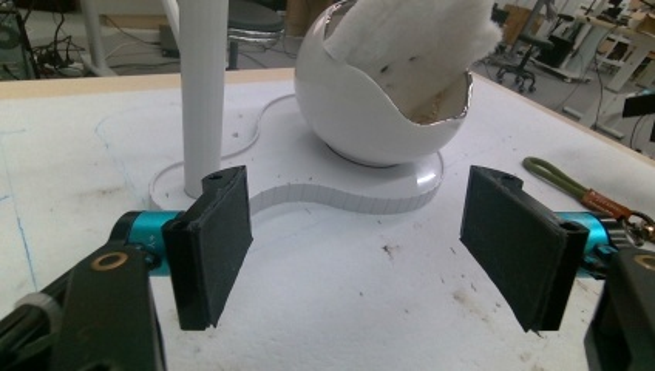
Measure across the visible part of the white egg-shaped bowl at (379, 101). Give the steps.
Real span ≈ 12.9 cm
Edges: (297, 55), (452, 139)
Apparent span = √((452 − 297)² + (139 − 55)²) = 176 px
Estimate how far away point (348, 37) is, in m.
0.20
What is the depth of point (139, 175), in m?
0.22
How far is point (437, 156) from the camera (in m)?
0.31
